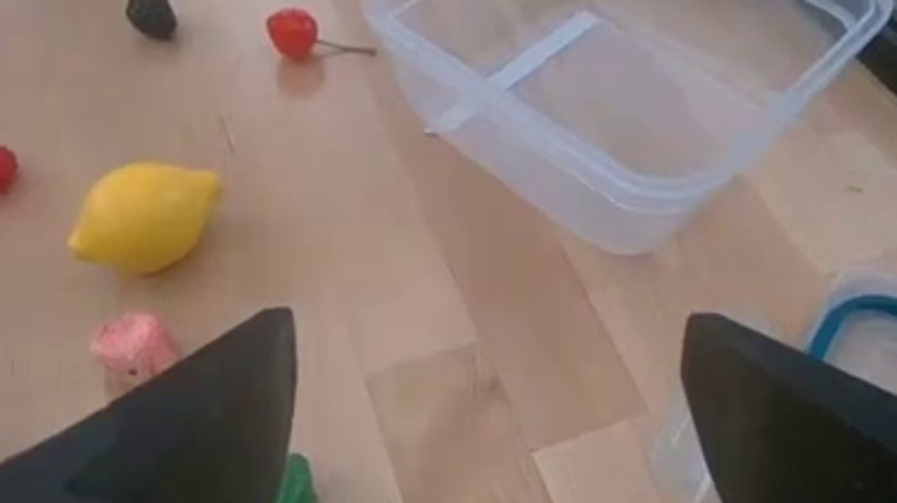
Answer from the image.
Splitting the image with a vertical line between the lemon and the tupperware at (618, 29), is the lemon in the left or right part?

left

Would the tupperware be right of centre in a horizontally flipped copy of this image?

no

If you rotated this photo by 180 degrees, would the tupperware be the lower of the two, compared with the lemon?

yes

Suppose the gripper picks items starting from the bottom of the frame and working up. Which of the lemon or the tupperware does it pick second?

the tupperware

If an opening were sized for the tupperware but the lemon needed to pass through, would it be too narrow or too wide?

too wide

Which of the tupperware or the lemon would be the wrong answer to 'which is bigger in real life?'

the lemon

